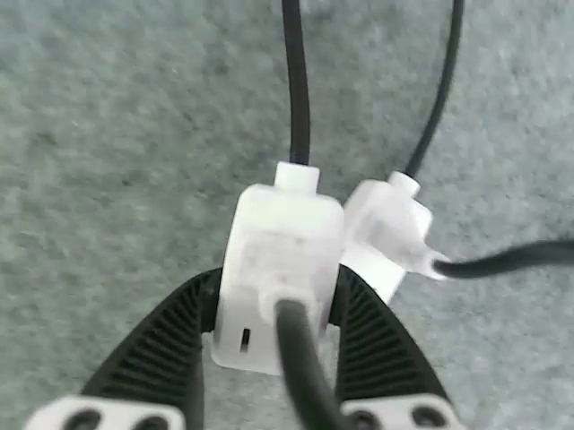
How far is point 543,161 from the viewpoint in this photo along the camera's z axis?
0.535ft

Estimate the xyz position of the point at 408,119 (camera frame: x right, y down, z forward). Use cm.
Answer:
(4.8, -3.5, 15.6)

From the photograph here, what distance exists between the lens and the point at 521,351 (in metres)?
0.176

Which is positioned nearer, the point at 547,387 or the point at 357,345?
the point at 357,345

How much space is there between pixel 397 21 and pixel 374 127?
0.040 m

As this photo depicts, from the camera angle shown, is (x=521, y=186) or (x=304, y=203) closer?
(x=304, y=203)

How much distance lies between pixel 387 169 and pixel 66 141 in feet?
0.390

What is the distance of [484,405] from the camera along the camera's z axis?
0.580 feet

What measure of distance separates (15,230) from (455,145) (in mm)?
167

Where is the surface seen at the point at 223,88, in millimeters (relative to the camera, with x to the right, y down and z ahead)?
(-23, -48, 161)

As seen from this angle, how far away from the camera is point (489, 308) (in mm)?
172

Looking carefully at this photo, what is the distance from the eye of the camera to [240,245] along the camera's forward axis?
11.0cm

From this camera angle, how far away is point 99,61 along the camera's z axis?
0.152 metres

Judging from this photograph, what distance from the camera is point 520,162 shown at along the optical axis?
16.2 cm

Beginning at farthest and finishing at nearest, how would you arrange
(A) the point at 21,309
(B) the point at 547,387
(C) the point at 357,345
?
(B) the point at 547,387, (A) the point at 21,309, (C) the point at 357,345

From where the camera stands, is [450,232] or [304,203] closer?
[304,203]

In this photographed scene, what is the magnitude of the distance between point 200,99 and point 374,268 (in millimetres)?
92

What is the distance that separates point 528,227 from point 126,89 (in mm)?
166

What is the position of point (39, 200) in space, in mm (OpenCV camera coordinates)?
(-89, -4, 149)

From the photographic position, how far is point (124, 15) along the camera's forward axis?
0.154m

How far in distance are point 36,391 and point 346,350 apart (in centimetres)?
12.9

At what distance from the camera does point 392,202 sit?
5.69 inches

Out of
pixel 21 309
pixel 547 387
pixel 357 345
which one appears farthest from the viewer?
pixel 547 387
